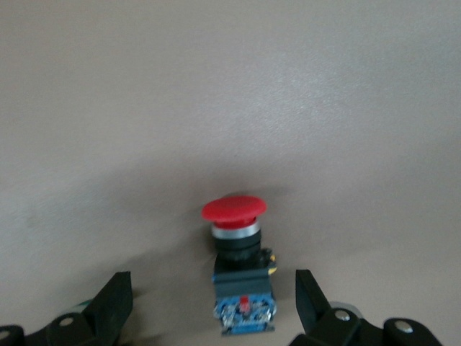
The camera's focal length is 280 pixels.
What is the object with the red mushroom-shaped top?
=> A push button switch
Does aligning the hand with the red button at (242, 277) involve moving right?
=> yep
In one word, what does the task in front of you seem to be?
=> Grasping
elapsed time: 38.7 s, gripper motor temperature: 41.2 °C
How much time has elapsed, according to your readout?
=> The elapsed time is 38.7 s.
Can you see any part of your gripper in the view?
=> Yes, both fingers
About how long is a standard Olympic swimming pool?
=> A standard Olympic swimming pool is 50 metres long.
